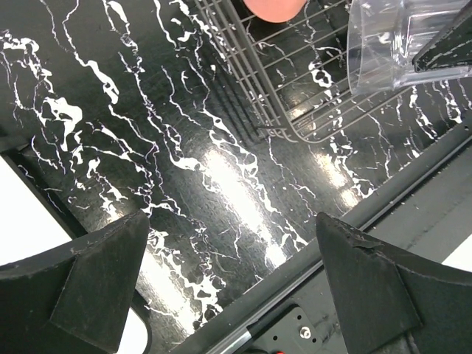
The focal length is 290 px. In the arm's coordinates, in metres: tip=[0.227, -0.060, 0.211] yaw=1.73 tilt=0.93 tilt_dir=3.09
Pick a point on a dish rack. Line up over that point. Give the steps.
Dish rack: pixel (289, 66)
Where the gripper would land: (190, 201)
Error right in the image ≈ 0.127 m
Error up in the image ≈ 0.180 m
Image right, in the arm's axes = (cos(yaw), sin(yaw)) = (cos(1.73), sin(1.73)) = (-0.159, 0.987)
Image up, in the arm's axes = (-sin(yaw), cos(yaw)) = (-0.987, -0.159)
Move = error right * image right + error up * image up = 0.127 * (-0.159, 0.987) + 0.180 * (-0.987, -0.159) = (-0.198, 0.097) m
New position = tip + move = (0.227, -0.060) + (-0.198, 0.097) = (0.029, 0.037) m
Length of the move = sqrt((-0.198)^2 + 0.097^2) = 0.220 m
Lined up before moving (within 0.02 m)? 0.220 >= 0.02, so no
